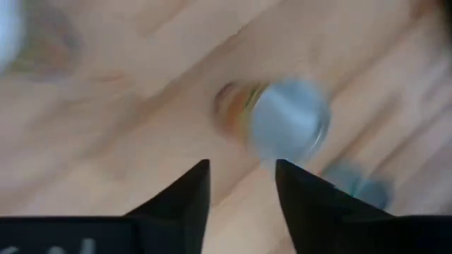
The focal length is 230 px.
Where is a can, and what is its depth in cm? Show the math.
Location: (272, 113)
Endpoints: (266, 158), (276, 81)
Size in pixels = √((276 − 266)² + (158 − 81)²) = 78 px
Real size ≈ 9.3 cm
Distance = focal length × real size ÷ size in pixels = 230 × 9.3 ÷ 78 = 27.4 cm
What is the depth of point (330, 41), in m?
0.275
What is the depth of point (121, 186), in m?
0.236
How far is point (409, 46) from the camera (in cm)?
31.2
